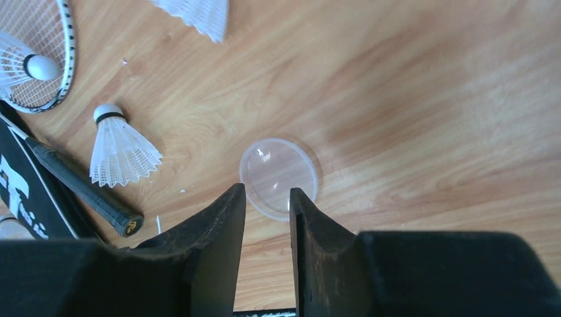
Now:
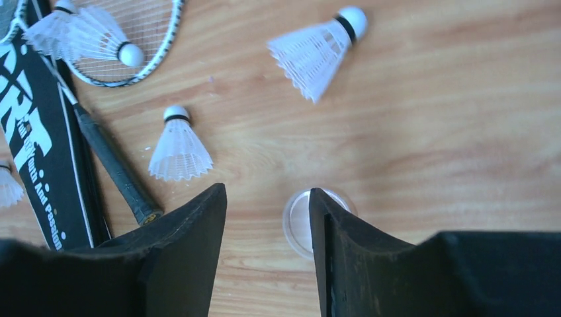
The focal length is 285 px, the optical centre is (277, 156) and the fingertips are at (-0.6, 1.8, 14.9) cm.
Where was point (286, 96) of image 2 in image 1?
[197, 48]
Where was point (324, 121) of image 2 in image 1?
[245, 60]
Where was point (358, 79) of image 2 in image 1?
out of view
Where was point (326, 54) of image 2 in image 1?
out of view
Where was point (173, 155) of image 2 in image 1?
[121, 156]
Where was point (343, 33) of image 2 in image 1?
out of view
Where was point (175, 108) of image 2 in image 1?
[102, 107]
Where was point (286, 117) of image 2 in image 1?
[207, 72]
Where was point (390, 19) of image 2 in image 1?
out of view
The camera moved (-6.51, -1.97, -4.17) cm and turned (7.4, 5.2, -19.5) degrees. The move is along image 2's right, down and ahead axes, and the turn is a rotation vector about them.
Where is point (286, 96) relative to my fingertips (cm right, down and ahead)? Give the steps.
Match in image 1: (197, 48)
Lens distortion: small
Corrected for the turn = (197, 48) rotated by (-7.4, -5.2, 19.5) degrees = (207, 62)
Parallax in x = 207 - 286 = -79 px
Pixels from centre = 207 - 277 = -70 px
Depth = (focal length × move right - pixels from centre × move ahead) / parallax = (285 × (-6.51) - (-70) × (-4.17)) / (-79) = (-1855.35 - 291.9) / (-79) = -2147.25 / (-79) = 27.2 cm
Right of the camera = (x - centre x) × depth / focal length = (286 - 277) × 27.2 / 285 = 0.9 cm
Down from the camera = (y - centre y) × depth / focal length = (96 - 156) × 27.2 / 285 = -5.7 cm
From the fingertips = (right, down, depth) - fingertips = (0.9, -5.7, 27.2) - (-0.6, 1.8, 14.9) = (1.5, -7.5, 12.3) cm
Would closing now pinch that exact spot? no
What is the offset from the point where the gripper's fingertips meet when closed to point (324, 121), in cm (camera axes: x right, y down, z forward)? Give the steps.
Match in image 1: (245, 60)
Lens distortion: small
Corrected for the turn = (245, 60) rotated by (-7.4, -5.2, 19.5) degrees = (248, 89)
Parallax in x = 248 - 324 = -76 px
Pixels from centre = 248 - 277 = -29 px
Depth = (focal length × move right - pixels from centre × move ahead) / parallax = (285 × (-6.51) - (-29) × (-4.17)) / (-76) = (-1855.35 - 120.93) / (-76) = -1976.28 / (-76) = 26.0 cm
Right of the camera = (x - centre x) × depth / focal length = (324 - 277) × 26.0 / 285 = 4.3 cm
Down from the camera = (y - centre y) × depth / focal length = (121 - 156) × 26.0 / 285 = -3.2 cm
From the fingertips = (right, down, depth) - fingertips = (4.3, -3.2, 26.0) - (-0.6, 1.8, 14.9) = (4.9, -5.0, 11.1) cm
Would closing now pinch that exact spot? no
